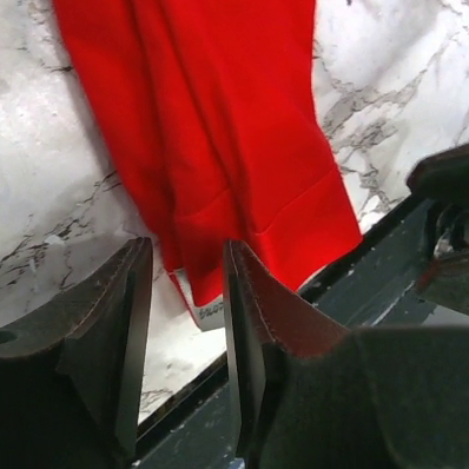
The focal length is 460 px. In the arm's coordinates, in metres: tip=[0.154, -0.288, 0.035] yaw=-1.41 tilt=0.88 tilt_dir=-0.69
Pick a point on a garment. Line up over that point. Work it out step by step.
Garment: at (184, 2)
Spot straight below the gripper: (185, 249)
Error right in the picture ≈ -0.002 m
Error up in the picture ≈ 0.073 m
Picture right, in the arm's axes = (cos(yaw), sin(yaw)) = (cos(-1.41), sin(-1.41)) = (0.160, -0.987)
Picture up, in the arm's axes = (-sin(yaw), cos(yaw)) = (0.987, 0.160)
Move = error right × picture right + error up × picture up = -0.002 × (0.160, -0.987) + 0.073 × (0.987, 0.160) = (0.072, 0.014) m
Target = tip + move = (0.154, -0.288) + (0.072, 0.014) = (0.226, -0.274) m
Length of the move = √(0.072² + 0.014²) = 0.073 m
Lined up before the move (within 0.02 m)? 0.073 ≥ 0.02, so no
